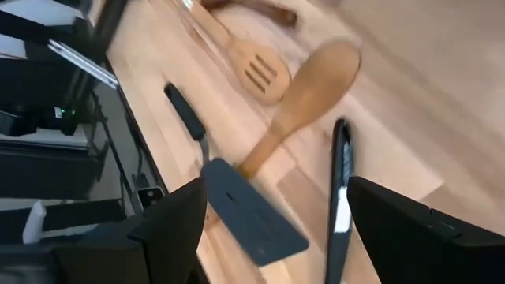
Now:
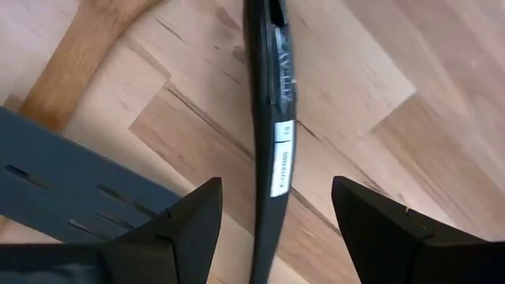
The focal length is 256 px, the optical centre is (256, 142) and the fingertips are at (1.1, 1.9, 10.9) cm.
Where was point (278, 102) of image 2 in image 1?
[343, 180]
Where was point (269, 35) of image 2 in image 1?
[338, 147]
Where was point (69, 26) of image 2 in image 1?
[261, 137]
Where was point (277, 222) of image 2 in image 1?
[342, 248]
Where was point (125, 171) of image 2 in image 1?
[269, 203]
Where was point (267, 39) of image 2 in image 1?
[337, 149]
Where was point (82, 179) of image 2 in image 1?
[251, 203]
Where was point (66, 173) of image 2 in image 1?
[246, 198]
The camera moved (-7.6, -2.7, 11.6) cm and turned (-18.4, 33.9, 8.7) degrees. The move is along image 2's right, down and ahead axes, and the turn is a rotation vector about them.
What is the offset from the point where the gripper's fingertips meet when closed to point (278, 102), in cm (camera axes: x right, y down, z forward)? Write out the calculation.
Same point in image 1: (343, 180)
Lens distortion: small
Corrected for the turn = (343, 180) rotated by (18.4, -33.9, -8.7) degrees = (184, 93)
Shift in x = 184 - 278 = -94 px
Pixels from centre = 184 - 256 = -72 px
Depth = (focal length * move right - pixels from centre * move ahead) / shift = (256 * (-7.6) - (-72) * 11.6) / (-94) = (-1945.6 - (-835.2)) / (-94) = -1110.4 / (-94) = 11.8 cm
Right of the camera = (x - centre x) * depth / focal length = (278 - 256) * 11.8 / 256 = 1.0 cm
Down from the camera = (y - centre y) * depth / focal length = (102 - 142) * 11.8 / 256 = -1.8 cm
Offset = (right, down, depth) - fingertips = (1.0, -1.8, 11.8) - (1.1, 1.9, 10.9) = (-0.1, -3.7, 0.9) cm
Would the fingertips close on that exact spot? no
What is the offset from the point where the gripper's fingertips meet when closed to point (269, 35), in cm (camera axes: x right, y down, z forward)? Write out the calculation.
Same point in image 1: (338, 147)
Lens distortion: small
Corrected for the turn = (338, 147) rotated by (18.4, -33.9, -8.7) degrees = (174, 59)
Shift in x = 174 - 269 = -95 px
Pixels from centre = 174 - 256 = -82 px
Depth = (focal length * move right - pixels from centre * move ahead) / shift = (256 * (-7.6) - (-82) * 11.6) / (-95) = (-1945.6 - (-951.2)) / (-95) = -994.4 / (-95) = 10.5 cm
Right of the camera = (x - centre x) * depth / focal length = (269 - 256) * 10.5 / 256 = 0.5 cm
Down from the camera = (y - centre y) * depth / focal length = (35 - 142) * 10.5 / 256 = -4.4 cm
Offset = (right, down, depth) - fingertips = (0.5, -4.4, 10.5) - (1.1, 1.9, 10.9) = (-0.6, -6.3, -0.4) cm
Would the fingertips close on that exact spot? no
